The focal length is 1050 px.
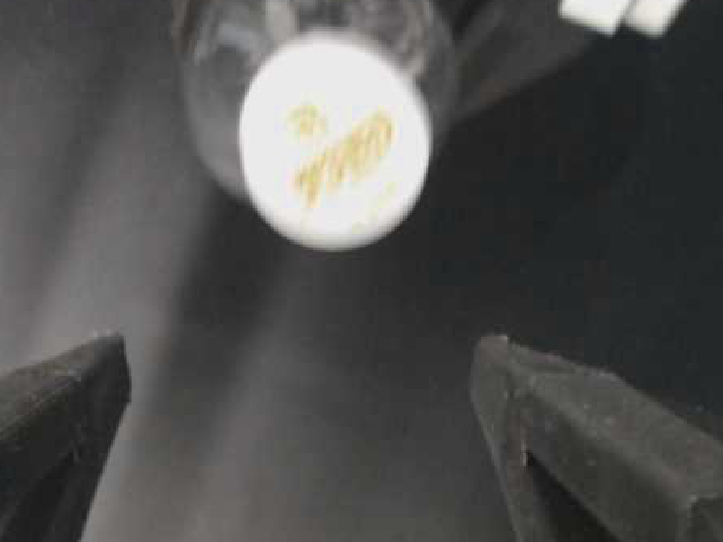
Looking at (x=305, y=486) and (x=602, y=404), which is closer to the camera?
(x=602, y=404)

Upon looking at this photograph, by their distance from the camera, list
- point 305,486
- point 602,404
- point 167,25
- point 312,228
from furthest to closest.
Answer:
point 305,486
point 167,25
point 312,228
point 602,404

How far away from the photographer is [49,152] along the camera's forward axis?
0.36 metres

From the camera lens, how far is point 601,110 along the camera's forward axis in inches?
14.70

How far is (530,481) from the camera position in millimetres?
134

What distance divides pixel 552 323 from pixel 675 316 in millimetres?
45

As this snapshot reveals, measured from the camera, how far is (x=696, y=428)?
107mm

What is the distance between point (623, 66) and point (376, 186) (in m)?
0.22

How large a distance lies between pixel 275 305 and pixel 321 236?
0.20m

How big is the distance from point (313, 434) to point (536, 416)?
0.28 meters

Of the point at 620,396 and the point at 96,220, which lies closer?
the point at 620,396

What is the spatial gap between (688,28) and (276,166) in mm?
237

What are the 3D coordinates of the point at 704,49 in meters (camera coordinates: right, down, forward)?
(0.117, -0.075, 0.370)

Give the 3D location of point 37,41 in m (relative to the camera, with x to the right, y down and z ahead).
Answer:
(-0.110, -0.078, 0.354)

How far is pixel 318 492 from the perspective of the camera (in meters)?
0.41

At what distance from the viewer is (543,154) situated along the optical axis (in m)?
0.38

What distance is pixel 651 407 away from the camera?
11.5cm

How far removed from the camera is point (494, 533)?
1.358ft

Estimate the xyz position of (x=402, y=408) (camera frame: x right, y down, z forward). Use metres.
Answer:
(0.016, 0.052, 0.398)

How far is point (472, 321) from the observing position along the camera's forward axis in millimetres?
391

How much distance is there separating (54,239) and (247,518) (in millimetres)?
131

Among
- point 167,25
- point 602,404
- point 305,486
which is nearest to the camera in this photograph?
point 602,404

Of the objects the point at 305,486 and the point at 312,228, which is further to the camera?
the point at 305,486
